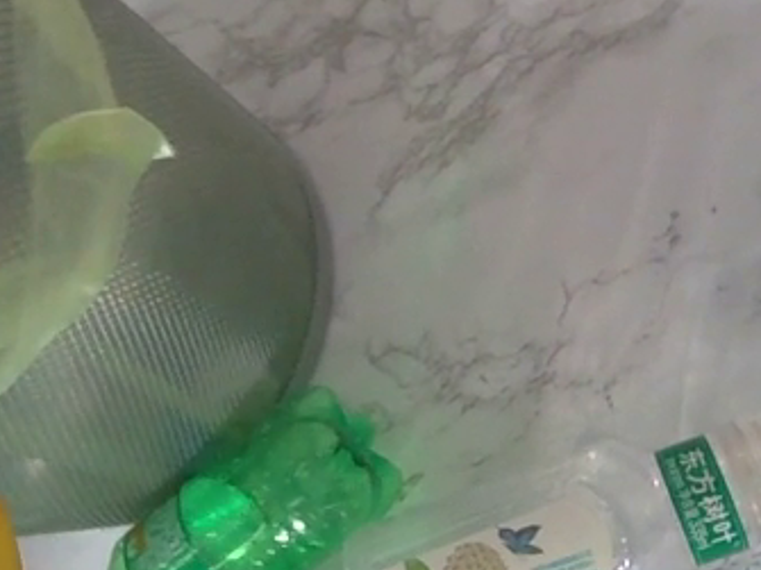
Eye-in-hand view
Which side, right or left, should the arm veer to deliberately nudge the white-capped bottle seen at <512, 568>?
right
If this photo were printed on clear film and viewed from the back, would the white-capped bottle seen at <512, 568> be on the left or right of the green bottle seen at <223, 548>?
left
